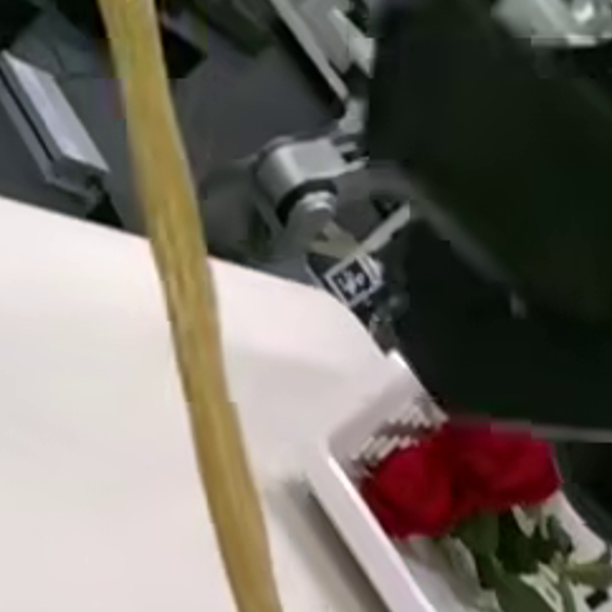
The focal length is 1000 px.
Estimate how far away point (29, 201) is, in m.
2.346
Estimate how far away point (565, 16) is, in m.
2.151
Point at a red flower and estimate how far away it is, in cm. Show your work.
Pixel: (446, 479)
Edge pixels: (442, 427), (470, 514)
Apparent span = sqrt((470 - 442)^2 + (514 - 427)^2) = 91 px
True span: about 6.8 cm
Depth = focal length * true span / apparent span = 1000 * 6.8 / 91 = 74.7 cm
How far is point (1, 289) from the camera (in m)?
0.536
